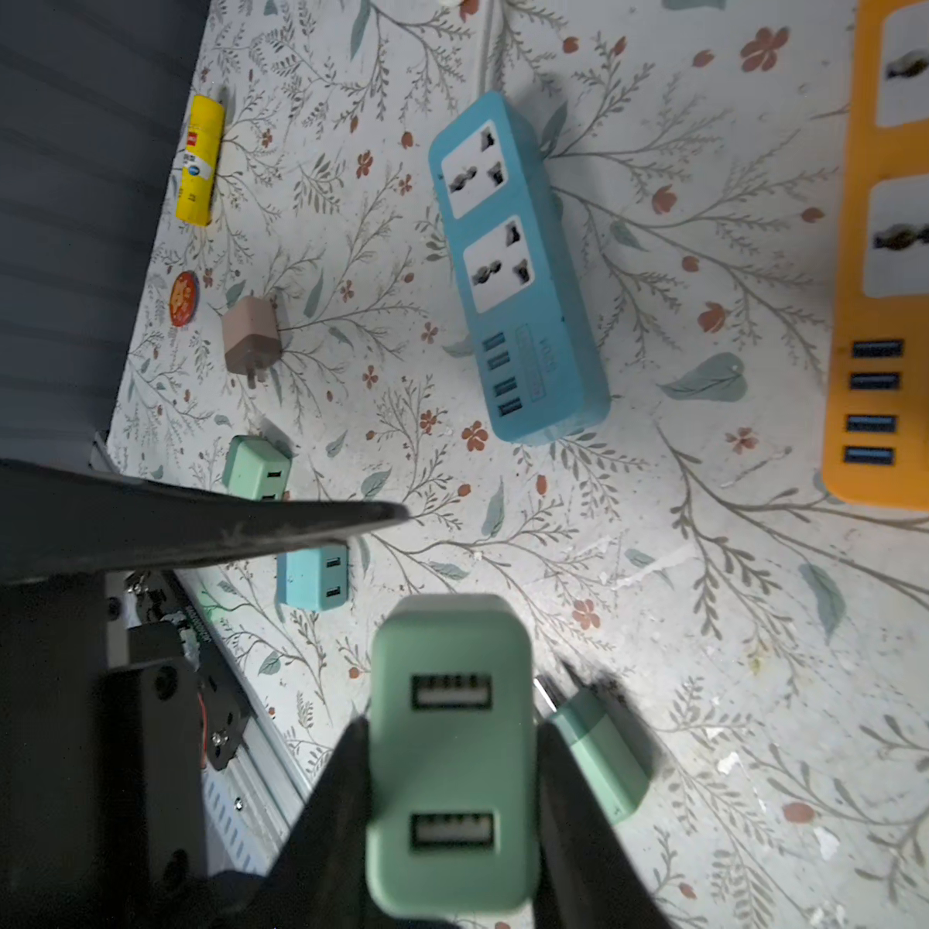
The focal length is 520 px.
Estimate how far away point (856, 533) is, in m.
0.189
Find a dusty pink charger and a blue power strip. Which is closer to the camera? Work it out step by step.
Dusty pink charger: pixel (251, 334), depth ≈ 38.7 cm
Blue power strip: pixel (515, 273), depth ≈ 24.4 cm
Comparison: 24.4 < 38.7
Closer: blue power strip
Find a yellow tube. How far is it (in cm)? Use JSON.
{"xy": [202, 161], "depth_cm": 45.5}
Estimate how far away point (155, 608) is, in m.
0.494
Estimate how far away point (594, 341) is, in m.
0.251
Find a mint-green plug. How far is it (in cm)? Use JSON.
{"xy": [452, 755], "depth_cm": 7.8}
